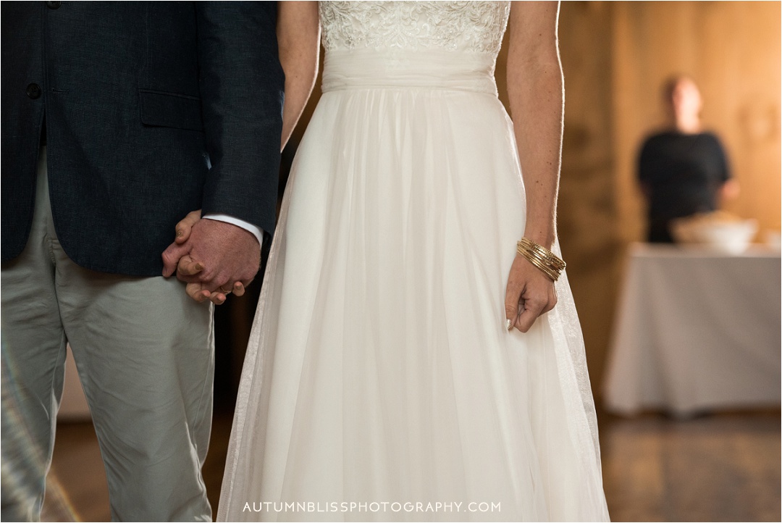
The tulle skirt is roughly sixty-five centimetres across.
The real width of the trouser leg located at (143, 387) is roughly twenty centimetres.
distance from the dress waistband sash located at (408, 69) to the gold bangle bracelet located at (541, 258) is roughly thirty-six centimetres
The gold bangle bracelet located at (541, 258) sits one hundred seventy-eight centimetres from the camera.
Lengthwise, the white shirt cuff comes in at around nine centimetres.
